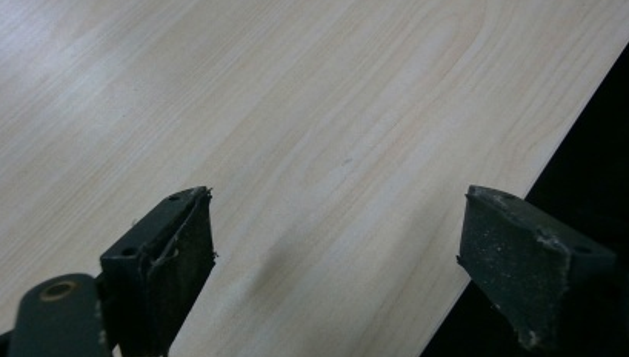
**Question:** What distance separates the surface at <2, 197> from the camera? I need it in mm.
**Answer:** 161 mm

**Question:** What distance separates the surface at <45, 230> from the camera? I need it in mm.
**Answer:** 149 mm

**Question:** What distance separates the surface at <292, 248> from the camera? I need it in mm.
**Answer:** 128 mm

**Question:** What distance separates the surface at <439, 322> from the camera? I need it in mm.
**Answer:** 111 mm

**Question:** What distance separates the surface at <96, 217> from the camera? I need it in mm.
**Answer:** 147 mm

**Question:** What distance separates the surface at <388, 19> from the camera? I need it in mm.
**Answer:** 163 mm

